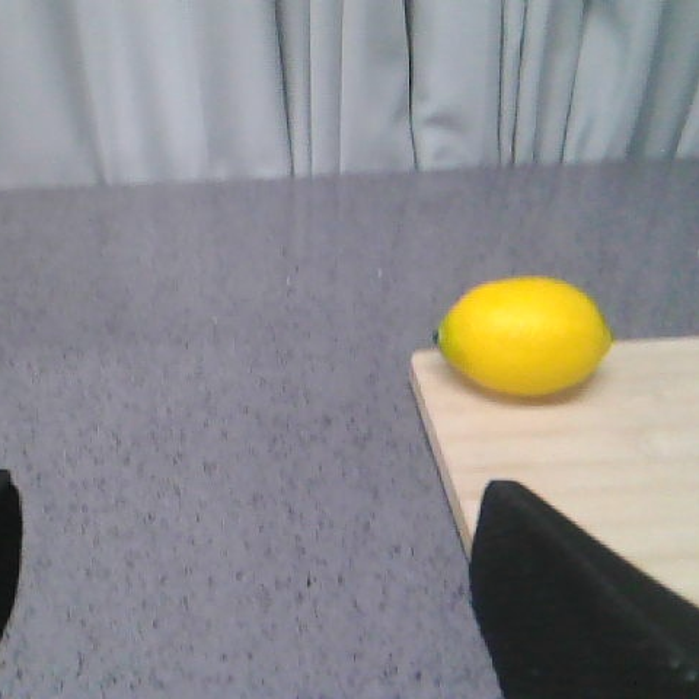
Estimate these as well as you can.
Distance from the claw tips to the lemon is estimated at 29.0 centimeters.
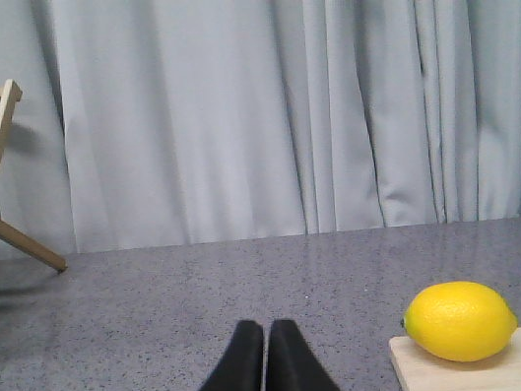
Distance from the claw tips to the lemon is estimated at 31.5 centimeters.
